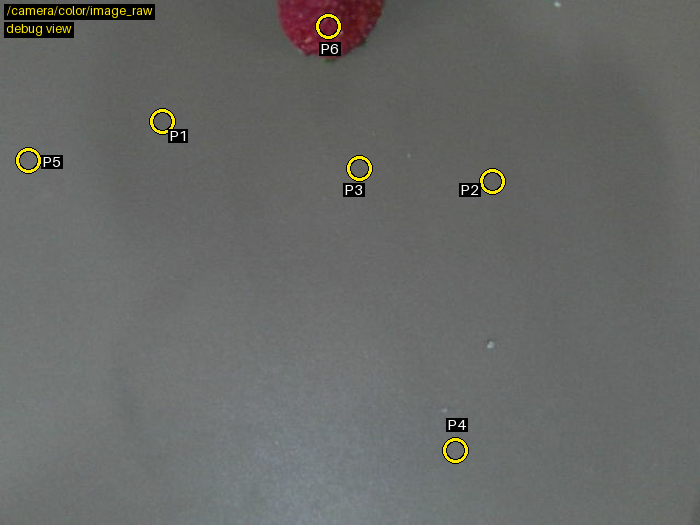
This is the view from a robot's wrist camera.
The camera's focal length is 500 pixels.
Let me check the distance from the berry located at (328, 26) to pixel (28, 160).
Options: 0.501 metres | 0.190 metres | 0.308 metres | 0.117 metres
0.117 metres
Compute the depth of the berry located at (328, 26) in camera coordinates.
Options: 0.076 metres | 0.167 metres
0.167 metres
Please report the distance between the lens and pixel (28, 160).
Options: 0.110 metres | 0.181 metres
0.181 metres
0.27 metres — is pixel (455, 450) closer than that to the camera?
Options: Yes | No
Yes
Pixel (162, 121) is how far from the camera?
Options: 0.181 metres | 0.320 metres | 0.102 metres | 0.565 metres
0.181 metres
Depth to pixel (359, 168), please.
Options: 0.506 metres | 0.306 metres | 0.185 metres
0.185 metres
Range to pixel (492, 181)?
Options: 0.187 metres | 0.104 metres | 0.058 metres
0.187 metres
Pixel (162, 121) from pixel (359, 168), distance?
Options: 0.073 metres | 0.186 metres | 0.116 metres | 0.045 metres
0.073 metres
